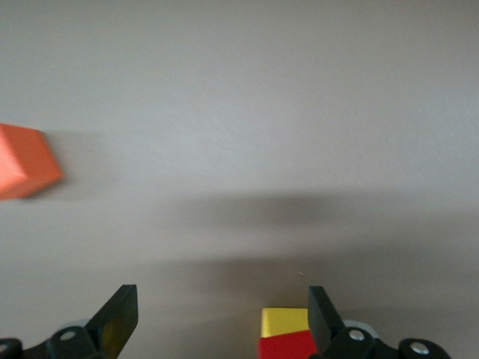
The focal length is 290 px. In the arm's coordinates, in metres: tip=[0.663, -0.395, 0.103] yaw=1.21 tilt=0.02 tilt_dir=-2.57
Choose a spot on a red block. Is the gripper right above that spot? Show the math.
Red block: pixel (288, 348)
Where the gripper would land: (232, 239)
Offset right in the picture ≈ 0.043 m
Offset up in the picture ≈ -0.066 m
Picture right, in the arm's axes = (cos(yaw), sin(yaw)) = (cos(1.21), sin(1.21)) = (0.353, 0.936)
Picture up, in the arm's axes = (-sin(yaw), cos(yaw)) = (-0.936, 0.353)
Move = offset right × picture right + offset up × picture up = 0.043 × (0.353, 0.936) + (-0.066) × (-0.936, 0.353) = (0.077, 0.017) m
Target = tip + move = (0.663, -0.395) + (0.077, 0.017) = (0.740, -0.378) m
Distance to move = √(0.077² + 0.017²) = 0.079 m
Lined up (within 0.02 m)? 0.079 ≥ 0.02, so no
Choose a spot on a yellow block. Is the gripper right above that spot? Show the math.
Yellow block: pixel (284, 318)
Where the gripper would land: (232, 239)
Offset right in the picture ≈ 0.046 m
Offset up in the picture ≈ -0.069 m
Picture right, in the arm's axes = (cos(yaw), sin(yaw)) = (cos(1.21), sin(1.21)) = (0.353, 0.936)
Picture up, in the arm's axes = (-sin(yaw), cos(yaw)) = (-0.936, 0.353)
Move = offset right × picture right + offset up × picture up = 0.046 × (0.353, 0.936) + (-0.069) × (-0.936, 0.353) = (0.081, 0.019) m
Target = tip + move = (0.663, -0.395) + (0.081, 0.019) = (0.744, -0.376) m
Distance to move = √(0.081² + 0.019²) = 0.083 m
Lined up (within 0.02 m)? 0.083 ≥ 0.02, so no
